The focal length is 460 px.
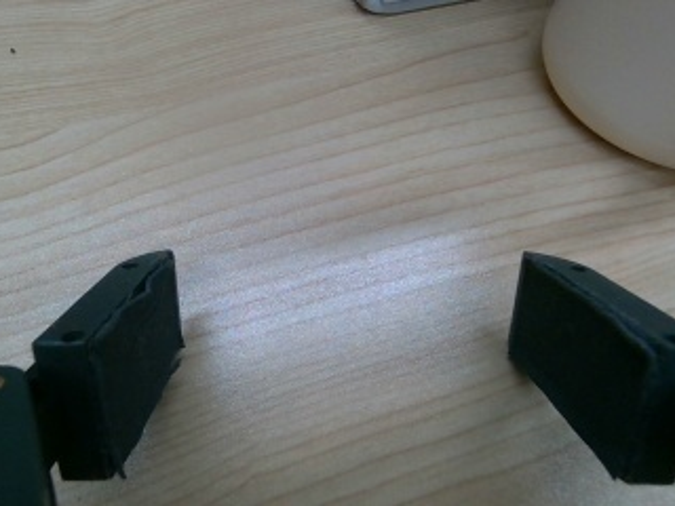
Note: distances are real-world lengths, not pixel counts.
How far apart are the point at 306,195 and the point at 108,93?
7.3 centimetres

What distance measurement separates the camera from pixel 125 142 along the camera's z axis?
0.424ft

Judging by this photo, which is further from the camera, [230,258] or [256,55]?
[256,55]

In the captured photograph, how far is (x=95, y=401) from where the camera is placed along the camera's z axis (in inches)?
2.35

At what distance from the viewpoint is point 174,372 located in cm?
9.9

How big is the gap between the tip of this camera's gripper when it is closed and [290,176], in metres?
0.035

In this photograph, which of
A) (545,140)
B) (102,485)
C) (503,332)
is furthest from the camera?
(545,140)

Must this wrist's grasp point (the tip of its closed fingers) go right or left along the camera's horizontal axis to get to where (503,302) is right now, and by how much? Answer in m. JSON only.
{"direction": "right", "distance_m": 0.040}

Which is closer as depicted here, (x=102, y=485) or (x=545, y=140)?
(x=102, y=485)

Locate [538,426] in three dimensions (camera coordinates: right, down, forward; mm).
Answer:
(42, 37, 101)

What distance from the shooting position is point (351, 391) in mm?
101

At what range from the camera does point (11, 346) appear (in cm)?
9.9

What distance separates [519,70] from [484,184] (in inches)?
1.98

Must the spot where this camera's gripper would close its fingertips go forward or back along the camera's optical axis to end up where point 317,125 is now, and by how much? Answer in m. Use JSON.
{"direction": "forward", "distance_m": 0.023}

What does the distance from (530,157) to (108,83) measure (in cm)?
13.1

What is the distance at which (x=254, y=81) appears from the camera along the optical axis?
14.4 cm

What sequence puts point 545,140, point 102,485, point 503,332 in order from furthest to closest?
point 545,140 → point 503,332 → point 102,485

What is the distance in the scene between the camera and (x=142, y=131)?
13.1 cm

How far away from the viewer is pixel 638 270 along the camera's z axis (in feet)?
0.395

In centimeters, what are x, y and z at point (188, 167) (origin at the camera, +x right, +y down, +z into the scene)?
(-4.2, -2.4, 12.6)

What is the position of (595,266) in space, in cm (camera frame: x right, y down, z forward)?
(6.4, 0.3, 12.0)

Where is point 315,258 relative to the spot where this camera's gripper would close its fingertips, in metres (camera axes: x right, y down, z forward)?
(-0.006, -0.006, 0.002)

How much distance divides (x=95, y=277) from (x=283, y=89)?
8.0 cm

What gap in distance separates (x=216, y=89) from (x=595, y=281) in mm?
117

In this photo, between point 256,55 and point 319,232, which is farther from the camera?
point 256,55

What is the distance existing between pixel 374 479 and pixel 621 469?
44 mm

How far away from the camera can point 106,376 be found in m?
0.061
